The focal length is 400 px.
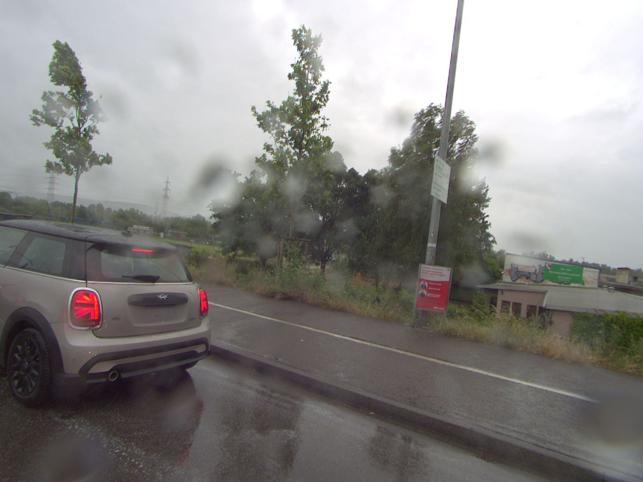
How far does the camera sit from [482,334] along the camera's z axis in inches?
299

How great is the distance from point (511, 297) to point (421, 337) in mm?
31657

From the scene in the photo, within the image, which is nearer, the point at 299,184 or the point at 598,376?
the point at 598,376

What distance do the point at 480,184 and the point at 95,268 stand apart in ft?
108

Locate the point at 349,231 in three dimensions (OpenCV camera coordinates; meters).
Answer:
(2.85, -0.86, 40.12)

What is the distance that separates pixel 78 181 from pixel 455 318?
1633 cm

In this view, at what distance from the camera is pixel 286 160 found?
32.9ft

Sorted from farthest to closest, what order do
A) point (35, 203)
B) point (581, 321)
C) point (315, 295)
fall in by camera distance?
point (35, 203), point (581, 321), point (315, 295)

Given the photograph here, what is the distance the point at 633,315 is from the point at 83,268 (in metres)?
18.8

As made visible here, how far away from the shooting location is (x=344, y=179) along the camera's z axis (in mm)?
43301

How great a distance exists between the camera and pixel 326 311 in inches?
341

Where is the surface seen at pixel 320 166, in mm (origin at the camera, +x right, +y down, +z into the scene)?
(-15, -1901, 10653)

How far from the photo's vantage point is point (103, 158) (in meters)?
16.8

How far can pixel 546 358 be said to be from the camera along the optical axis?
6.72 metres

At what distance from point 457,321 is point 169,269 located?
7.00 metres

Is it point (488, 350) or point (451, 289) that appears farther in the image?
point (451, 289)

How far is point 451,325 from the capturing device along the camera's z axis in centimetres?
766

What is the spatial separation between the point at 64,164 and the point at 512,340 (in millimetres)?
17653

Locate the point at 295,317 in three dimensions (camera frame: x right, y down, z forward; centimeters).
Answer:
(-62, 179, 956)

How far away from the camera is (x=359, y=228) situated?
130 feet

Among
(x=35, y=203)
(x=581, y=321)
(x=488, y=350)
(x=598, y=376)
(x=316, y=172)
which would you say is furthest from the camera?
(x=35, y=203)

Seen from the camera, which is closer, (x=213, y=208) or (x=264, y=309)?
(x=264, y=309)

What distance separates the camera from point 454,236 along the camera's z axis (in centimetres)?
3423
